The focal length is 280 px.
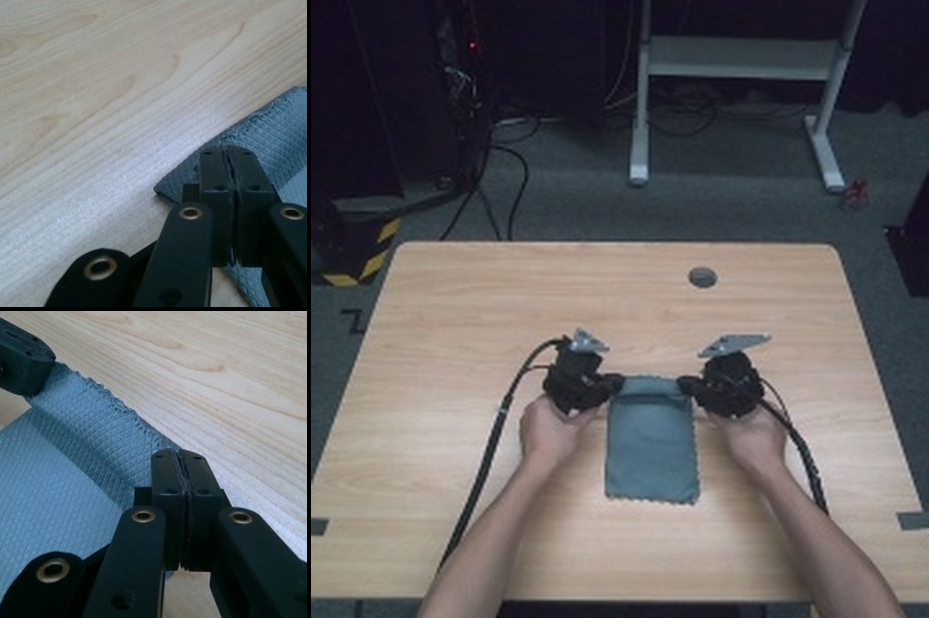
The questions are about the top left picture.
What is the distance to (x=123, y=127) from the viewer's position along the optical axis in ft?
0.490

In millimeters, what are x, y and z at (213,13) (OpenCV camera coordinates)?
(44, -103, 200)

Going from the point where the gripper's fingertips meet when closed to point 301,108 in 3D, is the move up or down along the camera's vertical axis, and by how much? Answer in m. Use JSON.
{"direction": "up", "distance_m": 0.028}

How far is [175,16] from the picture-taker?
0.196 m

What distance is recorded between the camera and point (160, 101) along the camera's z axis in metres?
0.158

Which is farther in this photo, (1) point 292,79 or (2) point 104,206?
(1) point 292,79

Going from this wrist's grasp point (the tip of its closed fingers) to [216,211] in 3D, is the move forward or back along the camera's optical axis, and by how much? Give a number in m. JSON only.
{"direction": "back", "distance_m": 0.036}

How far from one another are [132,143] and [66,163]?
32 millimetres

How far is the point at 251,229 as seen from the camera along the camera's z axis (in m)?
0.072

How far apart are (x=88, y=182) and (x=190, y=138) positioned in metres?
0.055

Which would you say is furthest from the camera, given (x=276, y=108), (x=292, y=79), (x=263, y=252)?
(x=292, y=79)

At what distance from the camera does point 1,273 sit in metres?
0.116

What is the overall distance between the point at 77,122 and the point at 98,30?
0.072 metres

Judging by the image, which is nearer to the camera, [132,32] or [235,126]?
[235,126]

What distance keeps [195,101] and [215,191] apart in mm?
94

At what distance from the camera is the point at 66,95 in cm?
15.8

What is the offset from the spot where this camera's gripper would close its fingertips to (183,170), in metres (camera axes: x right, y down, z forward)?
(-0.016, -0.001, -0.010)

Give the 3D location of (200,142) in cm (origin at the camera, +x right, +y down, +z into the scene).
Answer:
(2.5, -0.6, 14.6)

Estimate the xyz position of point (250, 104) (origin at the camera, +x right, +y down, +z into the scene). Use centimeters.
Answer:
(5.8, -3.0, 16.0)

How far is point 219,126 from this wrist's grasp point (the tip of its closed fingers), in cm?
4.8

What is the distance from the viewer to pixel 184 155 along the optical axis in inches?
5.60

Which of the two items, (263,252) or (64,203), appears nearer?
(263,252)

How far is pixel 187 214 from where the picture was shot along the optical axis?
0.070 metres

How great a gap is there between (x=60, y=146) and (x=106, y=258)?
0.090 meters

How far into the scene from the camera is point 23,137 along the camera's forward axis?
0.145m

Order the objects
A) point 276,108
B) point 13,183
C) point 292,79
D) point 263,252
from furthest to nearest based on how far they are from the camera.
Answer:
point 292,79 > point 13,183 > point 276,108 > point 263,252

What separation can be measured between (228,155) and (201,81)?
0.283 ft
